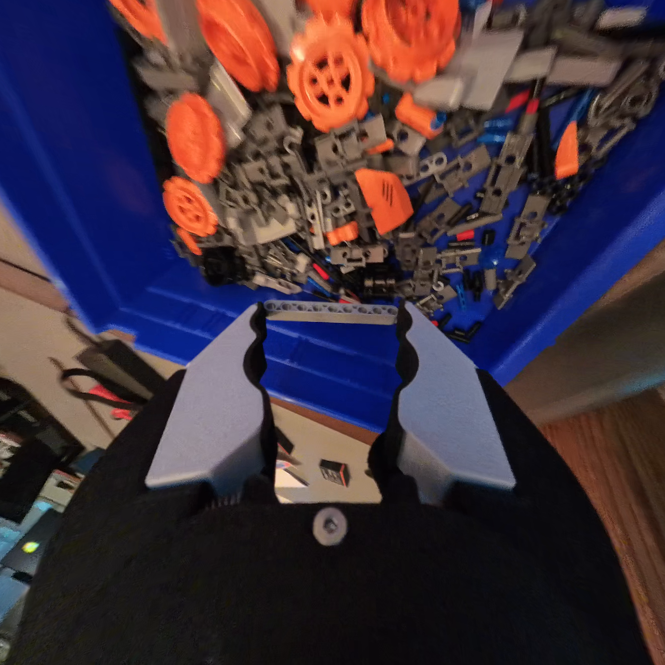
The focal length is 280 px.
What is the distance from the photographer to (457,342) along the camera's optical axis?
23.7 cm

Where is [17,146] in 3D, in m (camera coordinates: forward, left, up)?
(0.132, 0.149, 0.088)

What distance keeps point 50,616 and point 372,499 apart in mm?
514

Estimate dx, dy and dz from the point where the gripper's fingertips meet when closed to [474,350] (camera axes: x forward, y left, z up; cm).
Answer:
(7.0, -11.3, -3.0)

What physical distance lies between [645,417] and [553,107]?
1.472 ft

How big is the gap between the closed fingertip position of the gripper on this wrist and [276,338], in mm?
78

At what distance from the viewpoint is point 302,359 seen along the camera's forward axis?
20.6 centimetres

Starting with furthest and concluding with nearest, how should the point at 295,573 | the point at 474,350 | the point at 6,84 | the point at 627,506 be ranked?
the point at 627,506
the point at 474,350
the point at 6,84
the point at 295,573

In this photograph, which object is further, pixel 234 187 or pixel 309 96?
pixel 234 187

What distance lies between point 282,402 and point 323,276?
0.180 metres

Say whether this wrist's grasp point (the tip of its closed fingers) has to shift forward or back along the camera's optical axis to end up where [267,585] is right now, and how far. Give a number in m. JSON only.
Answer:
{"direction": "back", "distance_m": 0.109}

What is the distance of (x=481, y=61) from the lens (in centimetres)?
11.5

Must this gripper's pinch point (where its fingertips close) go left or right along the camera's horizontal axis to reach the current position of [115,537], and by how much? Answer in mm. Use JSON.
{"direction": "left", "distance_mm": 40}

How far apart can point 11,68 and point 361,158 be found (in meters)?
0.159

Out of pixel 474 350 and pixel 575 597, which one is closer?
pixel 575 597

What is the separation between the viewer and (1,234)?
31.8 cm

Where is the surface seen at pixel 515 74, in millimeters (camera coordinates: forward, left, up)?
(118, -78, 109)

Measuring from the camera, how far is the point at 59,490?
4.264 m

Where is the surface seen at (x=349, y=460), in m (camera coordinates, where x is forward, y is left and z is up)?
(0.395, -0.024, -0.181)

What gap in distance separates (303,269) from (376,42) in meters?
0.132

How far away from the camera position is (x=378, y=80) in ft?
0.429

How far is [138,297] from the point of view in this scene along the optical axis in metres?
0.220

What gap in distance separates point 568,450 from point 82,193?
1.742 ft

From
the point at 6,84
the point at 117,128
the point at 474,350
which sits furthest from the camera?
the point at 474,350

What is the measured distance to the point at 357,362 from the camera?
21.1cm

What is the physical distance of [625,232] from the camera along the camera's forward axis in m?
0.119

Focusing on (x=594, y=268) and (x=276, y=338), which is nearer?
(x=594, y=268)
